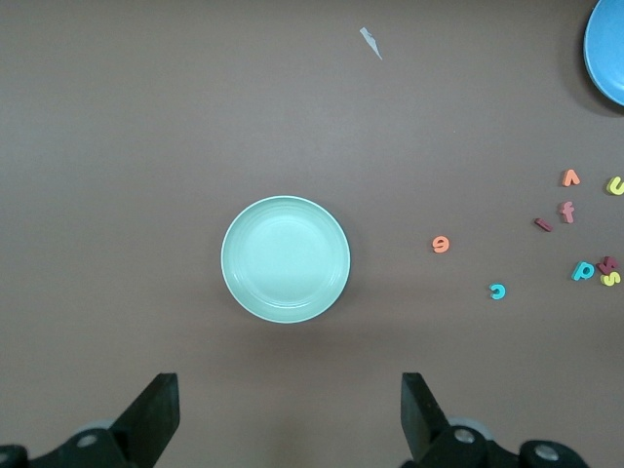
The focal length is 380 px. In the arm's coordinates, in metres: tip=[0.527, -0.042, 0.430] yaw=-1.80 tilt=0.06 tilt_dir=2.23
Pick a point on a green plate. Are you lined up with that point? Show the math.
Green plate: at (285, 251)
Going straight down, the gripper lands at: (319, 240)
Error right in the picture ≈ -0.054 m
Error up in the picture ≈ -0.017 m
Picture right, in the arm's axes = (cos(yaw), sin(yaw)) = (cos(-1.80), sin(-1.80)) = (-0.227, -0.974)
Picture up, in the arm's axes = (-sin(yaw), cos(yaw)) = (0.974, -0.227)
Move = error right · picture right + error up · picture up = -0.054 · (-0.227, -0.974) + (-0.017) · (0.974, -0.227) = (-0.004, 0.056) m
Goal = tip + move = (0.527, -0.042) + (-0.004, 0.056) = (0.523, 0.014) m
Distance to move = √((-0.004)² + 0.056²) = 0.056 m
Lined up (within 0.02 m)? 0.056 ≥ 0.02, so no
